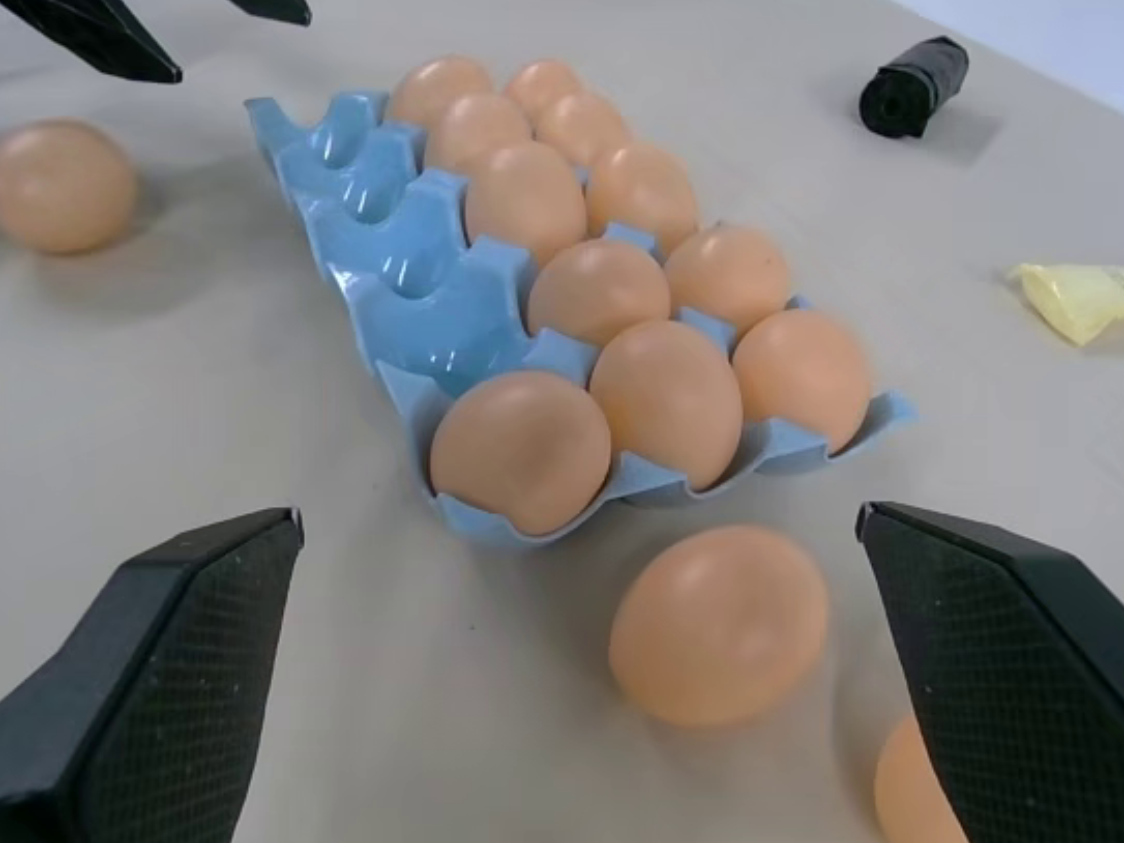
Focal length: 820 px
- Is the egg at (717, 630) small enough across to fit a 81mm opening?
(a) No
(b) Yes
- (b)
